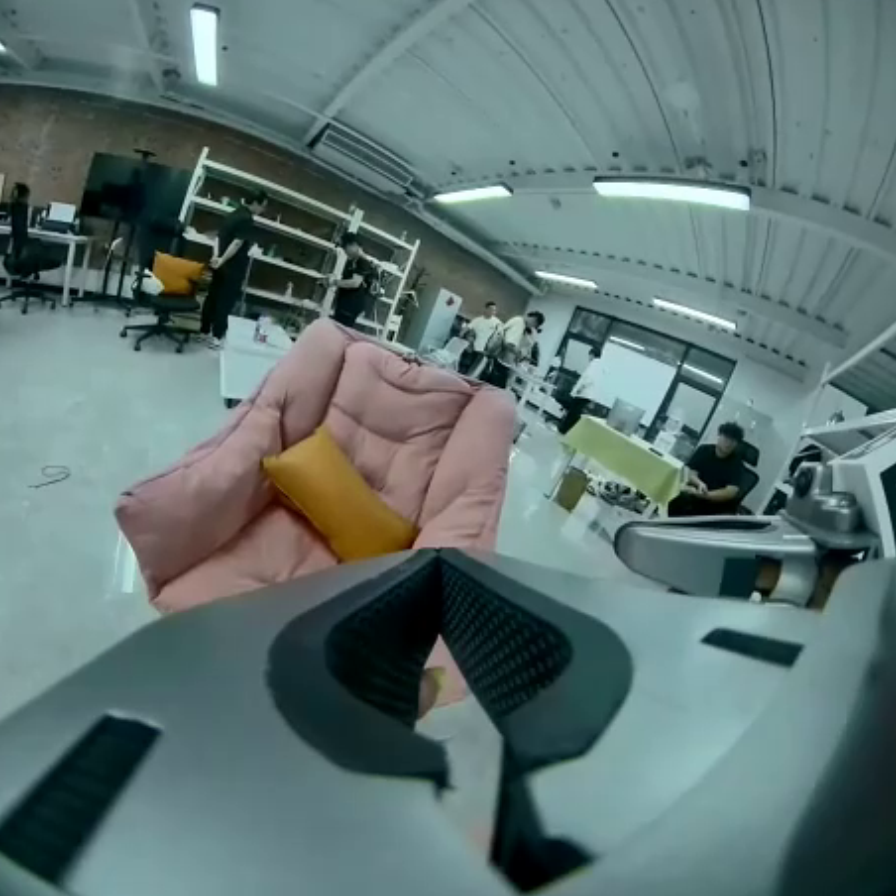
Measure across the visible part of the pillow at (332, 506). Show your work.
True size ≈ 14.9 cm
Endpoints: (311, 526), (363, 479)
Apparent size = sqrt((363 - 311)^2 + (526 - 479)^2) = 70 px
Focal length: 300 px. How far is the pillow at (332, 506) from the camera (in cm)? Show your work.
Depth = focal length * true size / apparent size = 300 * 14.9 / 70 = 63.9 cm
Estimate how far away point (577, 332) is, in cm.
565.3
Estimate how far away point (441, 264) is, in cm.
492.5
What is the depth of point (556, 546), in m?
1.799
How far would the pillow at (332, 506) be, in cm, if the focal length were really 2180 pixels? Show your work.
Depth = focal length * true size / apparent size = 2180 * 14.9 / 70 = 464.0 cm
